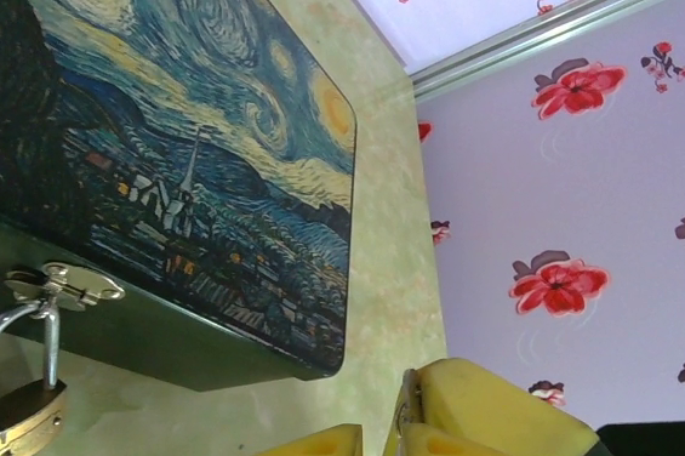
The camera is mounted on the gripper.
Which of the painted tin box located at [170, 160] or the key located at [407, 409] is nearest the gripper's fingertips?
a: the key
b: the painted tin box
a
For the fingertips to meet the padlock located at [22, 425], what sideways, vertical and forward/back shift is required?
a: left 0.121 meters, down 0.051 meters and forward 0.042 meters
b: right 0.121 meters, up 0.051 meters and forward 0.042 meters
c: right 0.121 meters, down 0.051 meters and forward 0.042 meters
d: left 0.121 meters, up 0.051 meters and forward 0.042 meters
a
